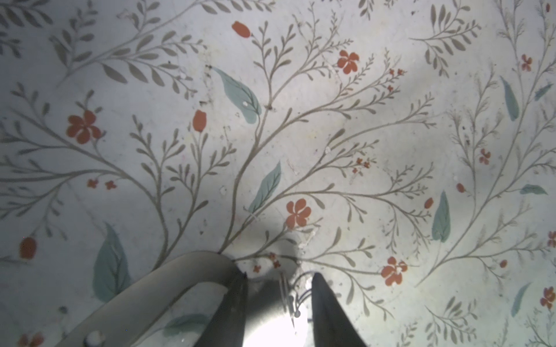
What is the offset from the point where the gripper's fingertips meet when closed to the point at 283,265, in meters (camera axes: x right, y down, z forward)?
(0.003, -0.003, 0.013)

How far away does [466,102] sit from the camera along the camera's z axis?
14.3cm

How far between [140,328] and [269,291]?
6.1 cm

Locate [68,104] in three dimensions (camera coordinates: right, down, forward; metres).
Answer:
(-0.090, -0.028, 0.084)

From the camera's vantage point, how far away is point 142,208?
0.09 m

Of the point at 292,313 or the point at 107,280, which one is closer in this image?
the point at 107,280

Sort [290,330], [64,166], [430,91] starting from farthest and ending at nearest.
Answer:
[430,91], [290,330], [64,166]

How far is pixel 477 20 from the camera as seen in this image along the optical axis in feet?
0.48

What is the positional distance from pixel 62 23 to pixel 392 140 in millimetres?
177

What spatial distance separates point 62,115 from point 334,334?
13.3 cm

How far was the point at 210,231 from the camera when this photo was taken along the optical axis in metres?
0.10

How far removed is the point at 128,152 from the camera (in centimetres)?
8.9

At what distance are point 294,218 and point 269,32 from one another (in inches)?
3.80

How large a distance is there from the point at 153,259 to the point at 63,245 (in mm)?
35

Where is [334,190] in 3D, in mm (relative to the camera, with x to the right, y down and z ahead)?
(33, 10, 116)

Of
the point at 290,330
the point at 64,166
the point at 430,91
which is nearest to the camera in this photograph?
the point at 64,166

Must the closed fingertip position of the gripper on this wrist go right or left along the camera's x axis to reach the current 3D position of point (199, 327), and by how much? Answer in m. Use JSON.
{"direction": "left", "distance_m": 0.038}

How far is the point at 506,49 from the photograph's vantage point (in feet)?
0.50

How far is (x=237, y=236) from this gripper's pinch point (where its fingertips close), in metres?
0.03

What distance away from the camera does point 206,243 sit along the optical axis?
9.8cm

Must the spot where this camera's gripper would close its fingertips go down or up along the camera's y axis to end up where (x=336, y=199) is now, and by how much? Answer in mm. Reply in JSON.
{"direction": "up", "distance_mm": 37}

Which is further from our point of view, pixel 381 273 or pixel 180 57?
pixel 381 273

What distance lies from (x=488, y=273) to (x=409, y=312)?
76 mm

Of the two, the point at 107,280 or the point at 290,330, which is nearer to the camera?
the point at 107,280

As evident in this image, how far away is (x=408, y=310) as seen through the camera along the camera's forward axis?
12.9 cm

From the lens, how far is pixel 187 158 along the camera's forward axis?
96 mm

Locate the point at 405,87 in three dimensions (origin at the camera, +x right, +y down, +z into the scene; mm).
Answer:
(84, -54, 129)
